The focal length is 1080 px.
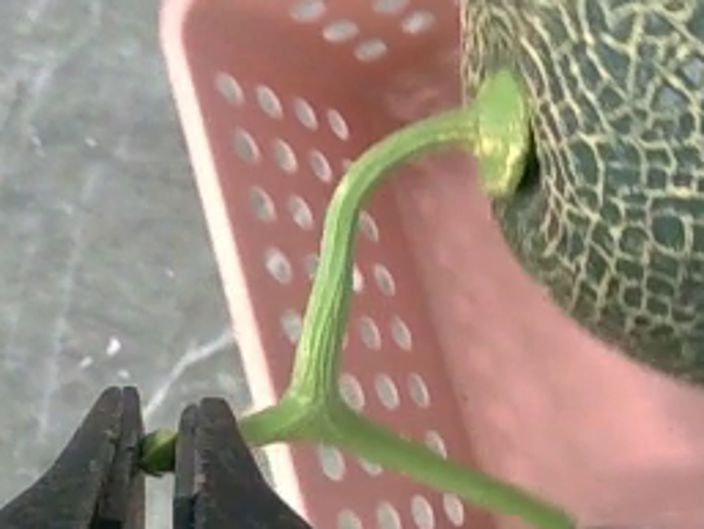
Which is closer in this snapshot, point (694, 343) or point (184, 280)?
point (694, 343)

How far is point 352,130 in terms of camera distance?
288 mm

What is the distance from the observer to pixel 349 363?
24.9cm

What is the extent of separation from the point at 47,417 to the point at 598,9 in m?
0.268

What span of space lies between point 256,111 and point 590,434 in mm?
114

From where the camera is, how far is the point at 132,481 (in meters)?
0.110

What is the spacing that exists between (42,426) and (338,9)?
0.614 ft

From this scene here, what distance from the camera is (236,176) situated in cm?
23.9

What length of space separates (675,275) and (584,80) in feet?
0.098

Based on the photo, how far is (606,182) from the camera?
15.6 cm

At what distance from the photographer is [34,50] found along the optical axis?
0.384 m

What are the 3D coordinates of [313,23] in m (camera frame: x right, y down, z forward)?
(-0.010, -0.059, 0.266)

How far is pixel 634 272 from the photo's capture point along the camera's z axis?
161mm

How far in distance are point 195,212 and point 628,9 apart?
211 millimetres

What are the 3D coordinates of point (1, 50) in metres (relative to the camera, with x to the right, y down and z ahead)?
(-0.132, -0.081, 0.394)

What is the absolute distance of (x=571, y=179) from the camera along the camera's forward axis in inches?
6.33

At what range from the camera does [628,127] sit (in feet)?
0.498

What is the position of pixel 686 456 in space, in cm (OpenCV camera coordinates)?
(7.7, 4.5, 26.1)

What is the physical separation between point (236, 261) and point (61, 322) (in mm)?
158
